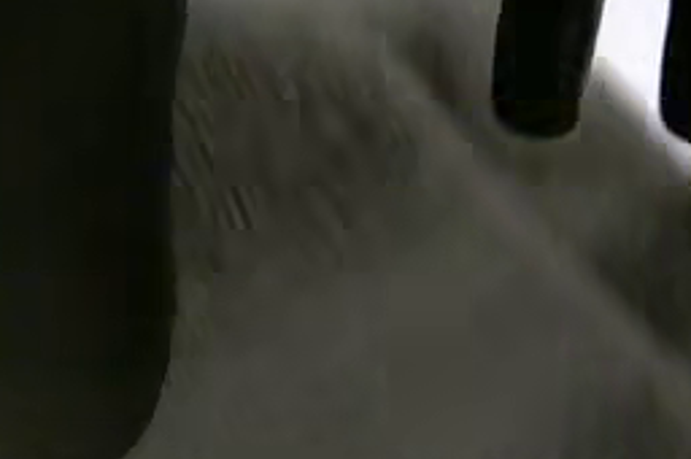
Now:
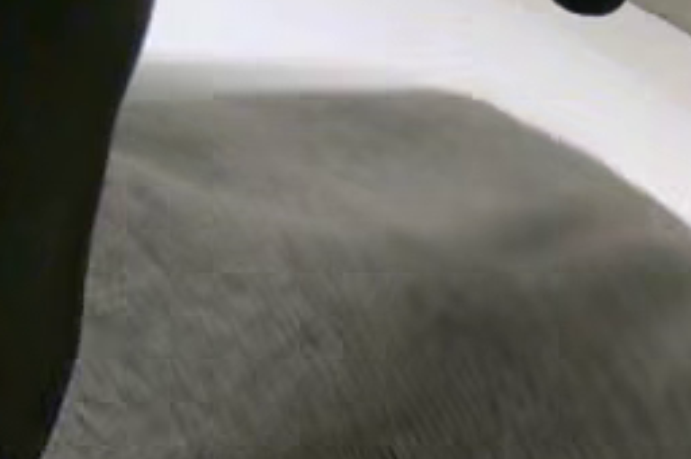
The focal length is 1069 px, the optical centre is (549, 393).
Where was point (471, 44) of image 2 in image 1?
out of view
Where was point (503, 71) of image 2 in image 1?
out of view
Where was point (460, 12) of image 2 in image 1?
out of view
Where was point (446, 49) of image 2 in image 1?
out of view
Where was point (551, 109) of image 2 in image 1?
out of view
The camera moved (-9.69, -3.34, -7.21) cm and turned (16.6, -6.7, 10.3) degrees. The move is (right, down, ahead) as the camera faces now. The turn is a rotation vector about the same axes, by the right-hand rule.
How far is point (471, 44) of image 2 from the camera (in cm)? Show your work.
In image 1: out of view, so can't triangulate
Estimated depth ≈ 56.0 cm
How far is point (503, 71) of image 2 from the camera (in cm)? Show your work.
In image 1: out of view, so can't triangulate
Estimated depth ≈ 54.2 cm
